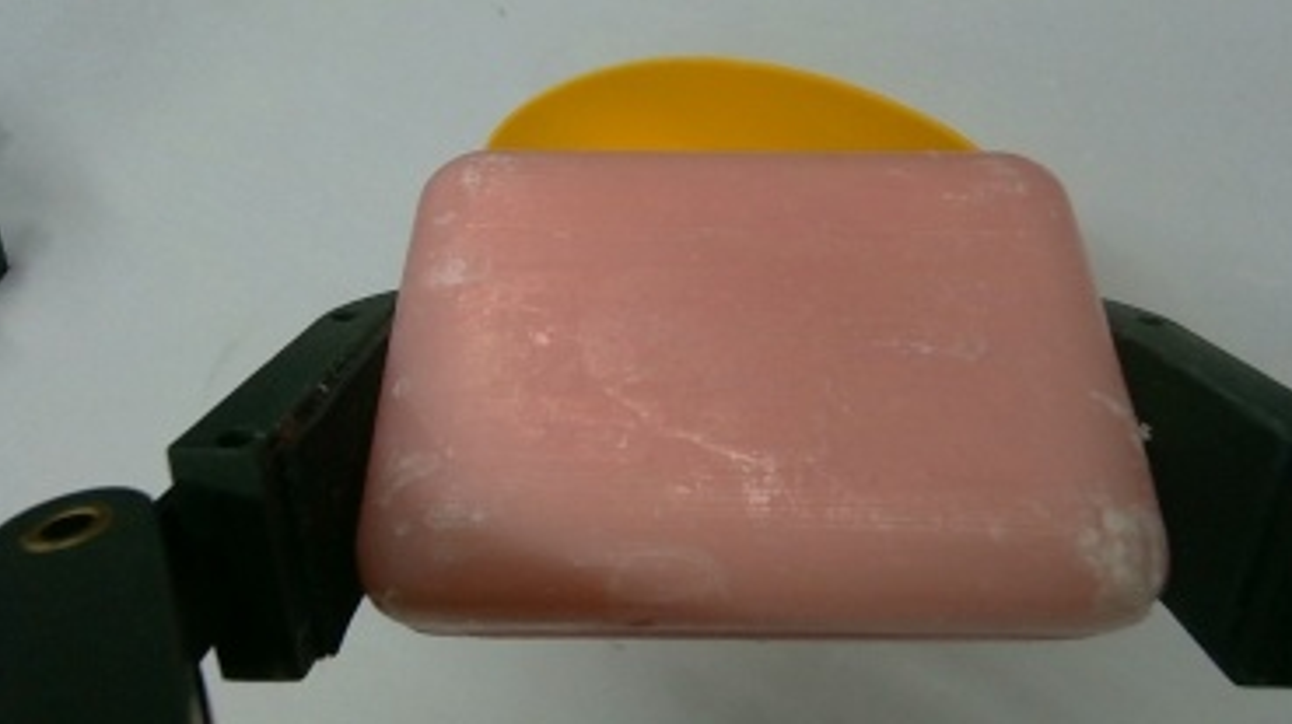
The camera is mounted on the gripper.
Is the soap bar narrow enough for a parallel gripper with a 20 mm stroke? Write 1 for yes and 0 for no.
0
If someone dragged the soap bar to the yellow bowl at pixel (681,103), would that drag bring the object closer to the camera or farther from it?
Farther.
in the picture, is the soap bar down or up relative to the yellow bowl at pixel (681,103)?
Down.
